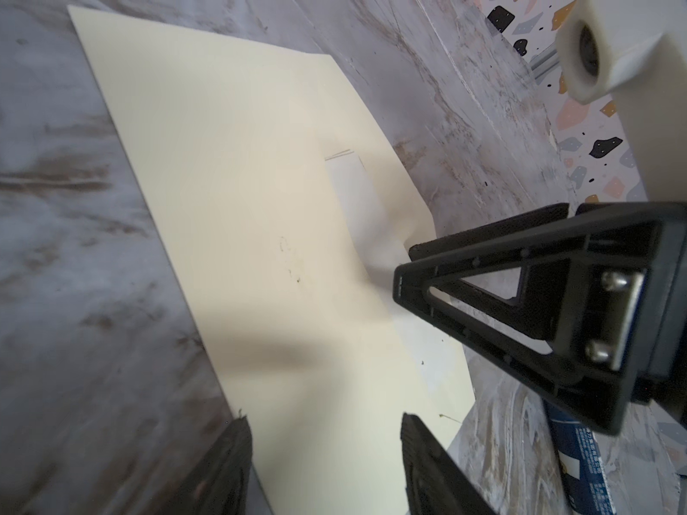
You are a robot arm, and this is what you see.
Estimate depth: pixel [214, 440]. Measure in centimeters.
It's roughly 8.8 cm from the lens.

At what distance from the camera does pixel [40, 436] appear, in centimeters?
Close to 6.5 cm.

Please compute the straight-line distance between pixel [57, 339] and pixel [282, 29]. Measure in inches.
Approximately 6.9 in.

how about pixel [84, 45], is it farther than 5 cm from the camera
Yep

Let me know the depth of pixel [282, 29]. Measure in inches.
Pixel [282, 29] sits about 6.6 in away.

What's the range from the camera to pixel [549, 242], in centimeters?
Its depth is about 10.0 cm.

